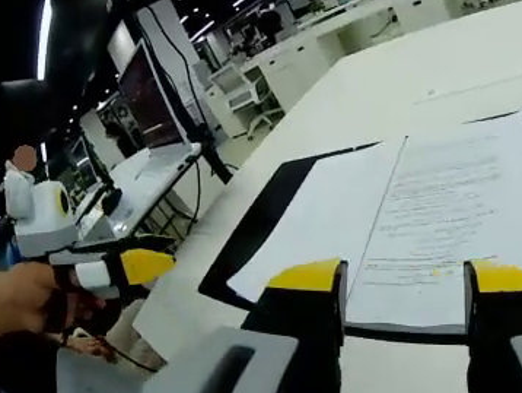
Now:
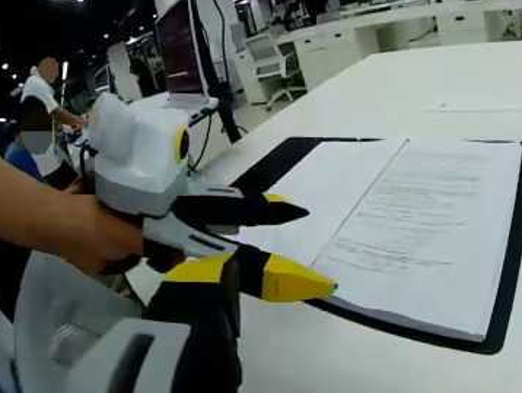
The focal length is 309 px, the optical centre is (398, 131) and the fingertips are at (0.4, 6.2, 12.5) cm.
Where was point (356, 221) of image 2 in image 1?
[381, 236]
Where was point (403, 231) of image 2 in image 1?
[434, 234]
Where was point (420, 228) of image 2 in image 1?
[451, 226]
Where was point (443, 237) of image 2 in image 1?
[479, 230]
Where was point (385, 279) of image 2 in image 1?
[431, 290]
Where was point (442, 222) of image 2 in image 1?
[472, 215]
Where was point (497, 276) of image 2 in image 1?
out of view
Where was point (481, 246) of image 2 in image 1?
[521, 228]
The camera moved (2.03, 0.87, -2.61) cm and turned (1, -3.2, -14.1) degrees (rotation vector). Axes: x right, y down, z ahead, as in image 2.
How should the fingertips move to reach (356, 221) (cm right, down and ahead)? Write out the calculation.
Match in image 1: (381, 236)
Lens distortion: small
With the camera's turn undone = (381, 236) rotated by (-1, 3.2, 14.1) degrees = (372, 236)
Shift in x = 372 − 356 = 16 px
Pixels from centre = 372 − 398 = -26 px
Depth = (focal length × move right − pixels from centre × move ahead) / shift = (309 × 2.03 − (-26) × (-2.61)) / 16 = (627.27 − 67.86) / 16 = 559.41 / 16 = 35.0 cm
Right of the camera ≈ -4.9 cm
Down from the camera ≈ 10.5 cm
Offset = (right, down, depth) − fingertips = (-4.9, 10.5, 35.0) − (0.4, 6.2, 12.5) = (-5.3, 4.3, 22.5) cm
Between the fingers? no
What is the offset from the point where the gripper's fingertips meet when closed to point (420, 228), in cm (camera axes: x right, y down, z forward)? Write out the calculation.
Match in image 1: (451, 226)
Lens distortion: small
With the camera's turn undone = (451, 226) rotated by (-1, 3.2, 14.1) degrees = (443, 245)
Shift in x = 443 − 420 = 23 px
Pixels from centre = 443 − 398 = 45 px
Depth = (focal length × move right − pixels from centre × move ahead) / shift = (309 × 2.03 − 45 × (-2.61)) / 23 = (627.27 − (-117.45)) / 23 = 744.72 / 23 = 32.4 cm
Right of the camera ≈ 2.4 cm
Down from the camera ≈ 10.5 cm
Offset = (right, down, depth) − fingertips = (2.4, 10.5, 32.4) − (0.4, 6.2, 12.5) = (2.0, 4.3, 19.9) cm
Between the fingers? no
